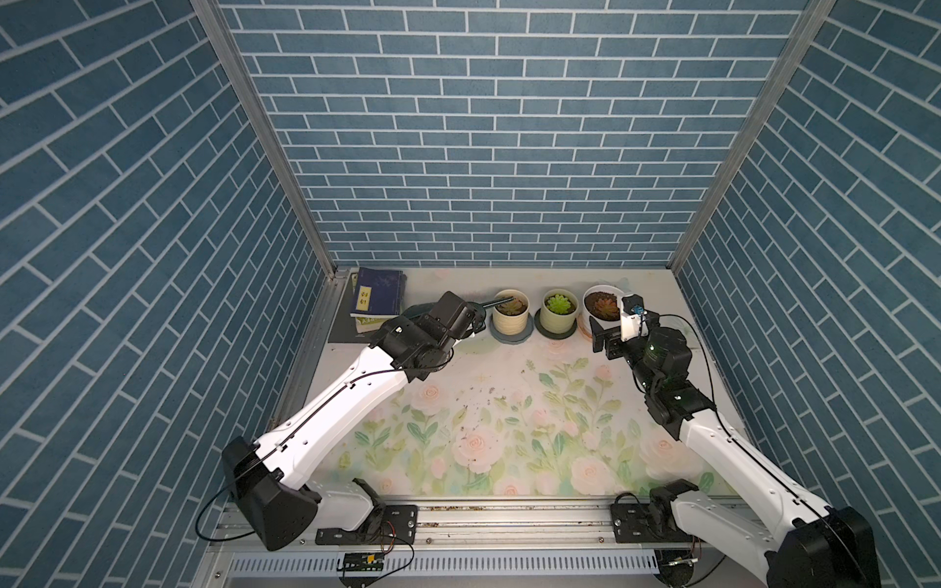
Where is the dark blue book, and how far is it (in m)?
(371, 281), 1.087 m
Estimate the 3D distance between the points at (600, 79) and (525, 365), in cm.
72.1
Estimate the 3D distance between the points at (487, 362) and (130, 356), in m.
0.718
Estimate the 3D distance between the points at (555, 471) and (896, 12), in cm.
104.4
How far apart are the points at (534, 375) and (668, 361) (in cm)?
44.0
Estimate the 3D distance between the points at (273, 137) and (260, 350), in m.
0.530
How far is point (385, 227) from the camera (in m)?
1.135
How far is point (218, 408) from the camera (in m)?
0.749
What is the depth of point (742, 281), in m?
0.940
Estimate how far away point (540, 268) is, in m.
1.265
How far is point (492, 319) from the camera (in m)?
1.053
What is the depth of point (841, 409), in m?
0.681
